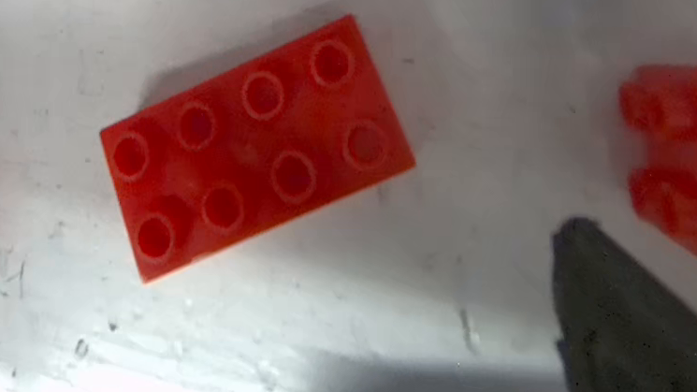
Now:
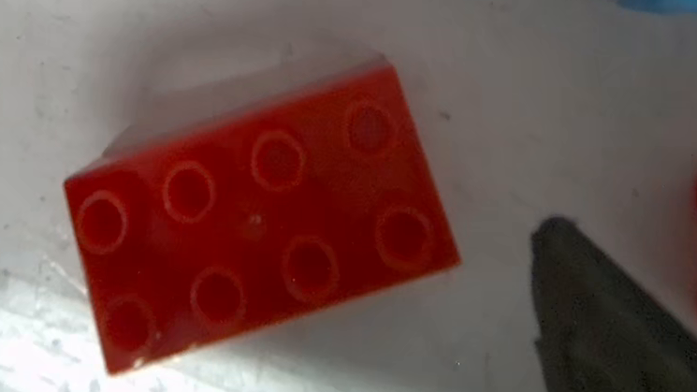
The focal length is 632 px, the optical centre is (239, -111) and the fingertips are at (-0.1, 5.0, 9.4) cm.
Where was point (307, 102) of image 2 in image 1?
[283, 48]
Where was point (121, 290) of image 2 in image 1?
[147, 209]
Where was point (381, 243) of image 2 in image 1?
[347, 152]
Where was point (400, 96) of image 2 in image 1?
[358, 37]
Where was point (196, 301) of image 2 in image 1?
[205, 212]
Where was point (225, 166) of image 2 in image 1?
[223, 104]
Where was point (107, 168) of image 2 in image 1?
[132, 116]
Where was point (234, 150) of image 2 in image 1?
[228, 90]
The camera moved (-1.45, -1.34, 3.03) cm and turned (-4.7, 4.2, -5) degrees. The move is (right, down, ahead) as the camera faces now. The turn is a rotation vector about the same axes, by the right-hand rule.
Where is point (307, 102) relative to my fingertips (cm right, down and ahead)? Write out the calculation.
Same point in image 1: (283, 48)
Lens distortion: small
Corrected for the turn = (283, 48) rotated by (4.7, -4.2, 5) degrees = (225, -5)
Disparity in y = -5 - 102 = -107 px
Pixels from centre = -5 - (-111) = 106 px
Depth = (focal length × move down - pixels from centre × move ahead) / disparity = (632 × (-1.34) - 106 × 3.03) / (-107) = (-846.88 - 321.18) / (-107) = -1168.06 / (-107) = 10.9 cm
Right of the camera ≈ 1.2 cm
Down from the camera ≈ 3.4 cm
Offset = (right, down, depth) - fingertips = (1.2, 3.4, 10.9) - (-0.1, 5.0, 9.4) = (1.3, -1.6, 1.5) cm
Between the fingers? no
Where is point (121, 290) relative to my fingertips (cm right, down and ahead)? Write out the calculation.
Same point in image 1: (147, 209)
Lens distortion: small
Corrected for the turn = (147, 209) rotated by (4.7, -4.2, 5) degrees = (79, 140)
Disparity in y = 140 - 290 = -150 px
Pixels from centre = 140 - (-111) = 251 px
Depth = (focal length × move down - pixels from centre × move ahead) / disparity = (632 × (-1.34) - 251 × 3.03) / (-150) = (-846.88 - 760.53) / (-150) = -1607.41 / (-150) = 10.7 cm
Right of the camera ≈ -2.0 cm
Down from the camera ≈ 6.4 cm
Offset = (right, down, depth) - fingertips = (-2.0, 6.4, 10.7) - (-0.1, 5.0, 9.4) = (-1.9, 1.4, 1.3) cm
Between the fingers? maybe
